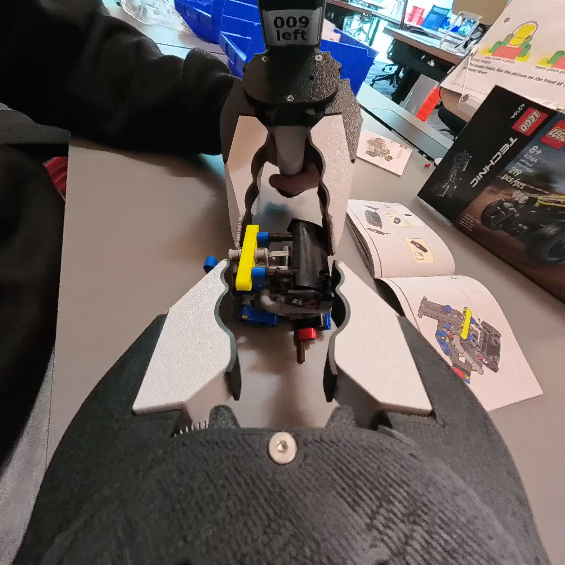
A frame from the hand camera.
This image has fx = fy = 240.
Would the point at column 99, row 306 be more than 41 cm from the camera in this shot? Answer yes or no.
no

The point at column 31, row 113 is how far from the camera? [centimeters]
roughly 26.2 cm

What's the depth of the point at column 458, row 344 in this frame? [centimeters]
roughly 20.4 cm

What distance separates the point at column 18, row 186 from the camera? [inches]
roughly 8.0 in

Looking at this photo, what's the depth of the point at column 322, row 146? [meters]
roughly 0.168 m

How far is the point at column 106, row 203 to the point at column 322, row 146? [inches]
roughly 8.2 in

